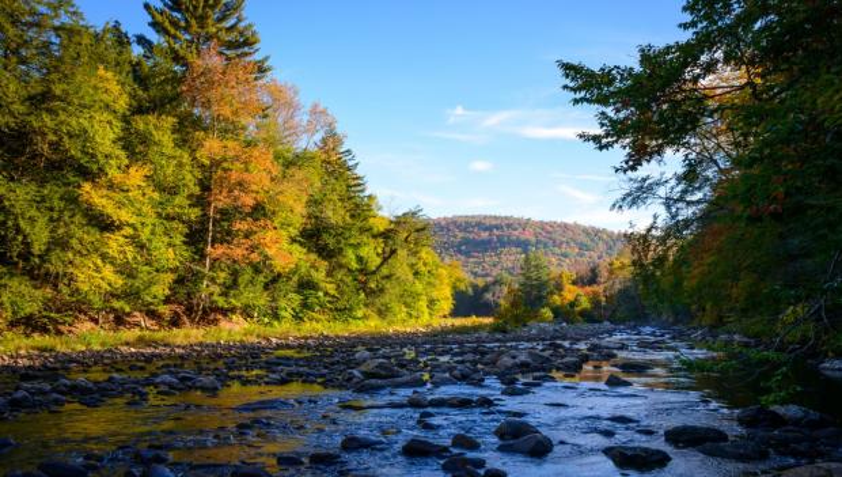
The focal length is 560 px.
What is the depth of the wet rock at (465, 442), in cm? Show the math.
Opposite edges: (451, 439), (480, 444)
Physical span ≈ 38.3 cm
Span in the image = √((480 - 451)² + (444 - 439)²) = 29 px
Depth = focal length × physical span / span in the image = 560 × 38.3 / 29 = 739.6 cm
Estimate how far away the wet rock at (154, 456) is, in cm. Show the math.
Opposite edges: (134, 456), (170, 456)
Physical span ≈ 38.4 cm
Span in the image = 170 - 134 = 36 px
Depth = focal length × physical span / span in the image = 560 × 38.4 / 36 = 597.3 cm
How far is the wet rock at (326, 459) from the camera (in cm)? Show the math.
Opposite edges: (308, 457), (341, 457)
Physical span ≈ 37.0 cm
Span in the image = 341 - 308 = 33 px
Depth = focal length × physical span / span in the image = 560 × 37.0 / 33 = 627.9 cm
